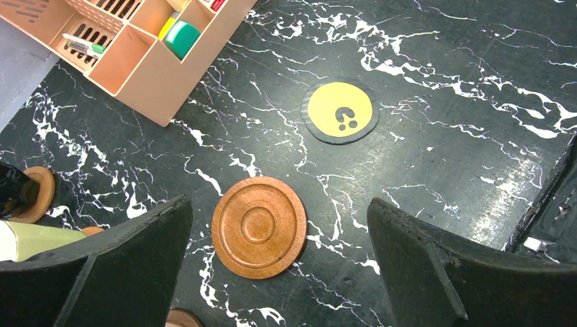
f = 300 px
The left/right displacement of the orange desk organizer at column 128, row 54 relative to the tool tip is 196mm left.
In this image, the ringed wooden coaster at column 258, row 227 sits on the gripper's left.
